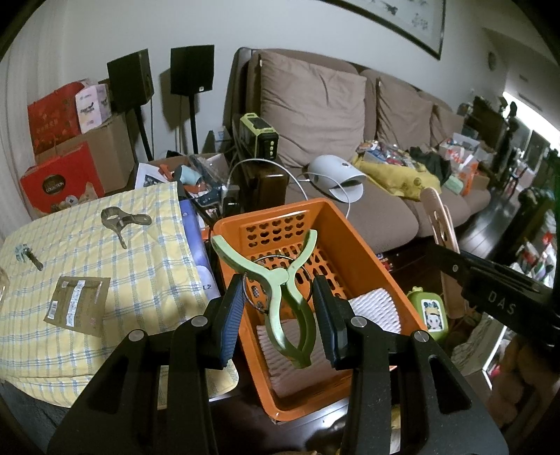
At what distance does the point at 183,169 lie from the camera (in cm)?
67.2

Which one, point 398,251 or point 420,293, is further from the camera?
point 398,251

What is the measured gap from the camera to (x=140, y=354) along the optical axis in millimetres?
53

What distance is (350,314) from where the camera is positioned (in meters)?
0.08

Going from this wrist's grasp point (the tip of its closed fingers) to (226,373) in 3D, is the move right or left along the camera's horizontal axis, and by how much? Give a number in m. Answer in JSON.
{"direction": "left", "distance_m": 0.051}

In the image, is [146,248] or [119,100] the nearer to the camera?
[146,248]

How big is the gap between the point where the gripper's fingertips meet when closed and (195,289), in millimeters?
154

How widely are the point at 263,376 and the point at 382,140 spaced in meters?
1.17

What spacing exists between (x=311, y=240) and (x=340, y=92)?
3.131 feet

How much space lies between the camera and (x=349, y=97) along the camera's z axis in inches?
33.22

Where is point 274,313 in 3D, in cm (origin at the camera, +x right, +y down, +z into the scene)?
(-0.2, 4.4, 10.2)

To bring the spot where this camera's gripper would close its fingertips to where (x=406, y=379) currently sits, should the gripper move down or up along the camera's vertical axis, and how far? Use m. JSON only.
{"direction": "down", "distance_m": 0.020}

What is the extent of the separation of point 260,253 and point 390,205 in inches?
22.50

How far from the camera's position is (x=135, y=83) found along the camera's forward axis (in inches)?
19.72

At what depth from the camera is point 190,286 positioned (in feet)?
0.78

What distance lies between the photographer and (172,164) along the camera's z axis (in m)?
0.71

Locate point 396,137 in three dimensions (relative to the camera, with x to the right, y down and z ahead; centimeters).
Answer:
(65.6, -48.7, 99.4)

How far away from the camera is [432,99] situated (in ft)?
3.50

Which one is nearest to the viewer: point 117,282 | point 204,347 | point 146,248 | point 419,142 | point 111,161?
point 204,347

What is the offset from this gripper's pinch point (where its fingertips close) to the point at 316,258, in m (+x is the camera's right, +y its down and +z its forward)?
(0.076, 0.030, 0.287)

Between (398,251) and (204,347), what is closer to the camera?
(204,347)

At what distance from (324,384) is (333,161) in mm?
658

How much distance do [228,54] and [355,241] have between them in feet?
3.34

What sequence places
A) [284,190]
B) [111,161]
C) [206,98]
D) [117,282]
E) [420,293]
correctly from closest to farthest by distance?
1. [117,282]
2. [284,190]
3. [111,161]
4. [420,293]
5. [206,98]

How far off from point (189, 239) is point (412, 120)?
1.33 meters

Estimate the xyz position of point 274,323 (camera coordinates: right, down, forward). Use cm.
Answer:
(-0.2, 4.9, 10.1)

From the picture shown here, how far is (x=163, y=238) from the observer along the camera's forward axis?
280 mm
